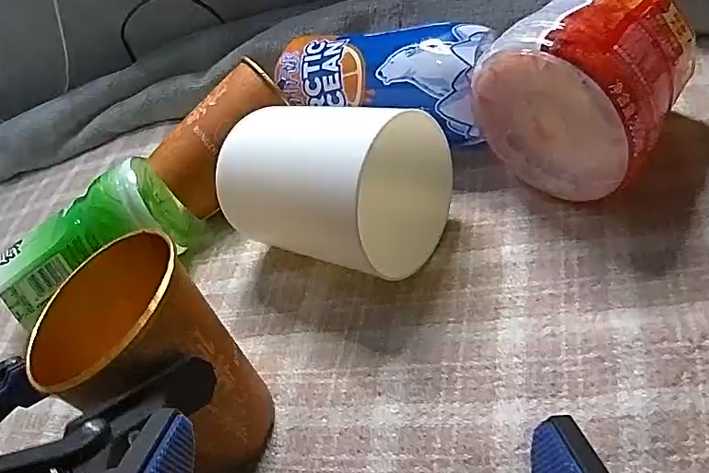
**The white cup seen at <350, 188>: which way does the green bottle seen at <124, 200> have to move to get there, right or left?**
right

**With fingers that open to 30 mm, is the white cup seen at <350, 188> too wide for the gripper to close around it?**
Yes

